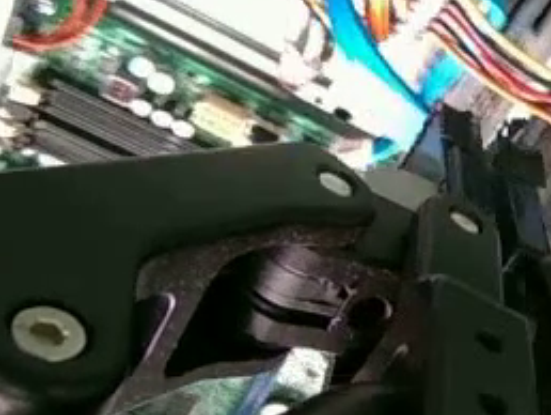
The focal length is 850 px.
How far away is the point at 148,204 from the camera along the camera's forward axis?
0.307 ft

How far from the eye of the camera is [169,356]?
10.0cm

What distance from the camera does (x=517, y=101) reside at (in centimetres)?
19.4

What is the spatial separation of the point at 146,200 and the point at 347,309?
0.034 m

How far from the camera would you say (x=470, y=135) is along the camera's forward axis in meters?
0.150

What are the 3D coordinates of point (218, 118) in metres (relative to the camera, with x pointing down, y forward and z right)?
(-0.036, 0.360, -0.022)

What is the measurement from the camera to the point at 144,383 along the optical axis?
0.320 ft

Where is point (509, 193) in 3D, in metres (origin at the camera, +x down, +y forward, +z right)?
(-0.002, 0.141, 0.040)

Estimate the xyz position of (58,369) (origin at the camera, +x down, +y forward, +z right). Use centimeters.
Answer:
(1.3, 7.0, -1.7)

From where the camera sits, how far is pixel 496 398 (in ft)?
0.267

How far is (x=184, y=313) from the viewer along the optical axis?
100mm

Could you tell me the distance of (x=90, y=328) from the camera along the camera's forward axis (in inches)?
2.95

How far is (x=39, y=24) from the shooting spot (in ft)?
1.183

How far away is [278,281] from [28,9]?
27.7 centimetres
